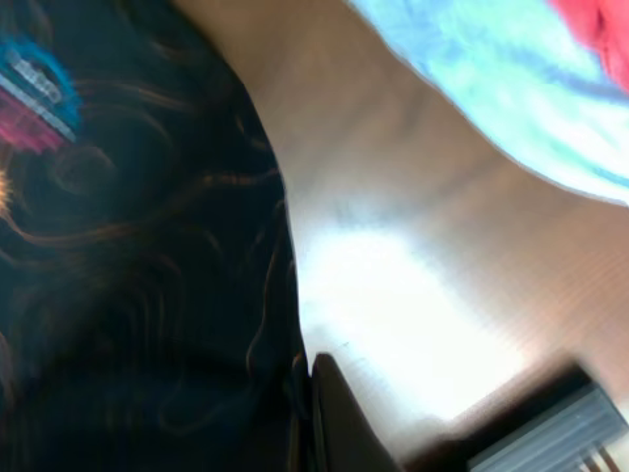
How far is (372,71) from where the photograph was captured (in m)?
0.189

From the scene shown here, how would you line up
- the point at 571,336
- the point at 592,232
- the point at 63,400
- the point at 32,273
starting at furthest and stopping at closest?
1. the point at 571,336
2. the point at 592,232
3. the point at 63,400
4. the point at 32,273

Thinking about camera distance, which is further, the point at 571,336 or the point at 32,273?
the point at 571,336

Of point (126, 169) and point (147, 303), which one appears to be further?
point (147, 303)

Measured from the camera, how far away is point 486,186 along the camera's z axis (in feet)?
0.728

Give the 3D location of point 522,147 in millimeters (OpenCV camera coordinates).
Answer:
(98, -42, 203)

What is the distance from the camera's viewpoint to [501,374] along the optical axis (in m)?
0.280

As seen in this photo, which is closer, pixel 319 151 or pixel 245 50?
pixel 245 50

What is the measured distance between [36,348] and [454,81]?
0.785 ft

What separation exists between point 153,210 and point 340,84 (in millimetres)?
102

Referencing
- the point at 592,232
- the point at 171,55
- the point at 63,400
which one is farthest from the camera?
the point at 592,232

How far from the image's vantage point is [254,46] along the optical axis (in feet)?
0.581

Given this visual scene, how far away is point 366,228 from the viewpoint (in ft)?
0.725

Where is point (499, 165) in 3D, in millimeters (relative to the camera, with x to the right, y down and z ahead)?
(94, -36, 218)

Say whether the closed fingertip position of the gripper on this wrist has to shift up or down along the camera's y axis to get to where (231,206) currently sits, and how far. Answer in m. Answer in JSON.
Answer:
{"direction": "up", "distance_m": 0.048}

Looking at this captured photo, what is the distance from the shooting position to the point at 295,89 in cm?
18.7

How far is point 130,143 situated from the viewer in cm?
18.1

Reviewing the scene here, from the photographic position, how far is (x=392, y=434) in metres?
0.289

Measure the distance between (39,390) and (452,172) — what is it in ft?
0.795

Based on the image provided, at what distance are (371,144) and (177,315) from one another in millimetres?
126

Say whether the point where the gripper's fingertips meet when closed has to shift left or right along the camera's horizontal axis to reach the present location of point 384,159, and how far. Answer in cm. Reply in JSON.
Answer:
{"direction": "right", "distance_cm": 3.7}

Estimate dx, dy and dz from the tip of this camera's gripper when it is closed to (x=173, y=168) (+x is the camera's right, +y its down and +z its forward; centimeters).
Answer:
(-6.0, -6.5, 9.3)

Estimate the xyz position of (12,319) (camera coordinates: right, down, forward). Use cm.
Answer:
(-14.9, 4.1, 20.4)

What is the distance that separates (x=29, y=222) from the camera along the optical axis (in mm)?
188

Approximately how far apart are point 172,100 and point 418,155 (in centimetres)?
11.7

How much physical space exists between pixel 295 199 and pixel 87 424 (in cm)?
16.0

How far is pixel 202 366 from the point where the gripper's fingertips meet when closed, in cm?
13.4
